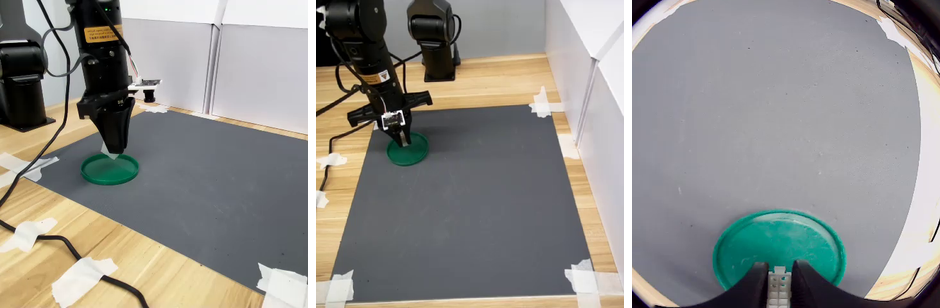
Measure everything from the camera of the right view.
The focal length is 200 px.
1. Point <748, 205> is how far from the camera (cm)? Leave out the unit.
11.4
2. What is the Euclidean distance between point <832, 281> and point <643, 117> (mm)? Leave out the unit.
195
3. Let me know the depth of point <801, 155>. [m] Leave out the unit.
0.119
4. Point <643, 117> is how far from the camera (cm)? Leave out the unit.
12.1
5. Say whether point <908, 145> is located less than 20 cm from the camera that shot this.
yep
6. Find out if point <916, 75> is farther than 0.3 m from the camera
nope
